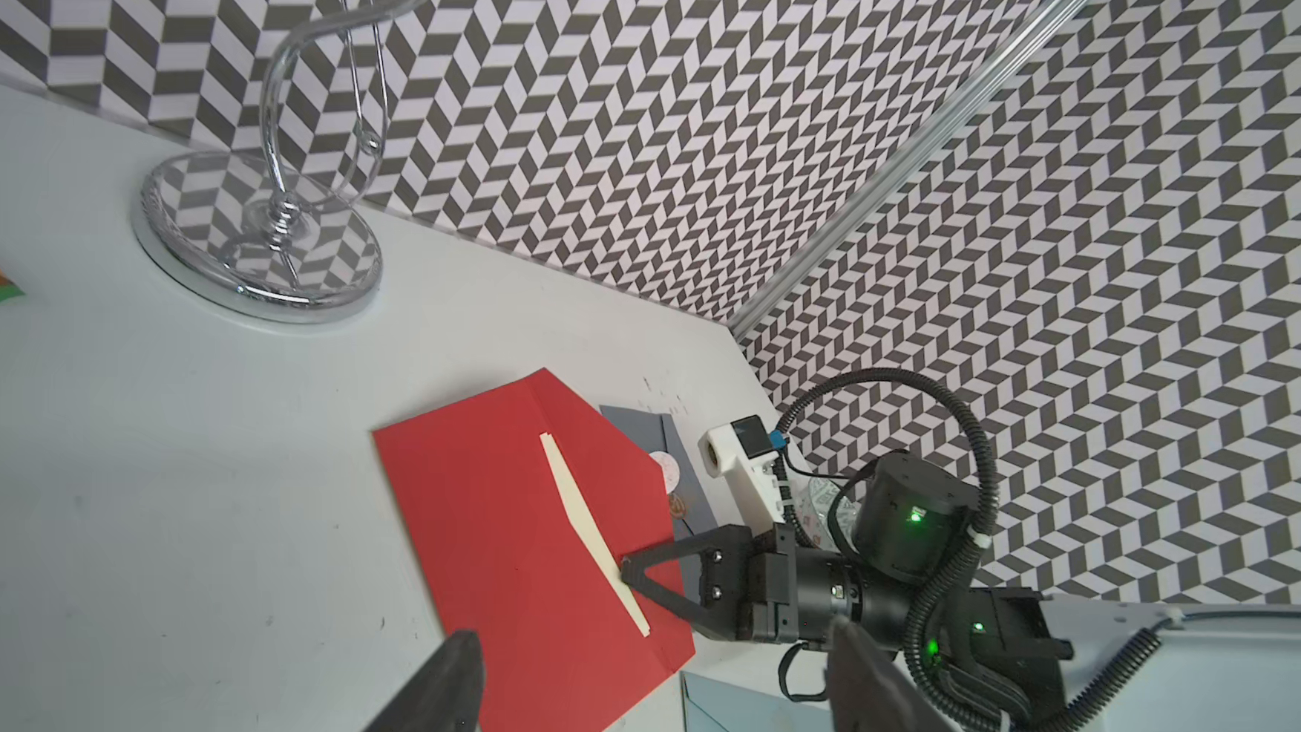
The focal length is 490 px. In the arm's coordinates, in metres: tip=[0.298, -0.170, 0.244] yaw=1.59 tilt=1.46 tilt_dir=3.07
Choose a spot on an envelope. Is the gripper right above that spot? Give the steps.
Envelope: pixel (749, 727)
Spot straight below the gripper: below the picture
Offset right in the picture ≈ 0.297 m
Offset up in the picture ≈ 0.119 m
Picture right, in the arm's axes = (cos(yaw), sin(yaw)) = (cos(1.59), sin(1.59)) = (-0.019, 1.000)
Picture up, in the arm's axes = (-sin(yaw), cos(yaw)) = (-1.000, -0.019)
Move = offset right × picture right + offset up × picture up = 0.297 × (-0.019, 1.000) + 0.119 × (-1.000, -0.019) = (-0.125, 0.295) m
New position = tip + move = (0.298, -0.170) + (-0.125, 0.295) = (0.173, 0.125) m
Distance to move = √((-0.125)² + 0.295²) = 0.320 m
Lined up (within 0.02 m)? 0.320 ≥ 0.02, so no
